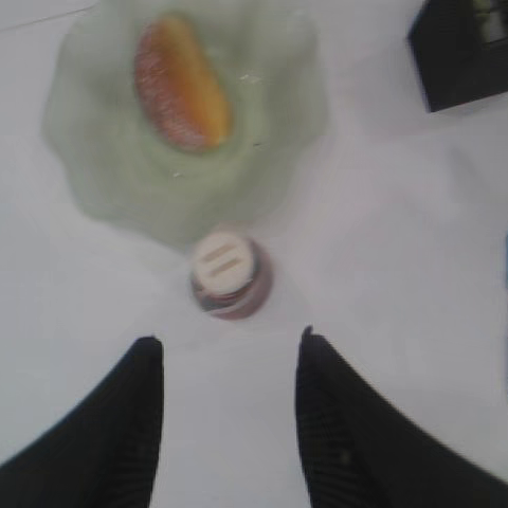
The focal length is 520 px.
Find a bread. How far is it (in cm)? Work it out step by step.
Position in the image: (179, 83)
Opposite edges: (147, 28), (208, 149)
Size in pixels = sqrt((208 - 147)^2 + (149 - 28)^2) = 136 px
Actual size ≈ 10.8 cm
Distance from the camera = focal length * actual size / size in pixels = 520 * 10.8 / 136 = 41.3 cm
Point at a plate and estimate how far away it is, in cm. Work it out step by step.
Position in the image: (92, 138)
Opposite edges: (42, 124), (324, 124)
Size in pixels = 324 - 42 = 282 px
Actual size ≈ 21.6 cm
Distance from the camera = focal length * actual size / size in pixels = 520 * 21.6 / 282 = 39.8 cm
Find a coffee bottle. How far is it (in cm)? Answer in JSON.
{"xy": [230, 276], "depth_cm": 26.3}
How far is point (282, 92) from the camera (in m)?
0.42
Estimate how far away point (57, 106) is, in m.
0.41
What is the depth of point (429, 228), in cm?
42.0
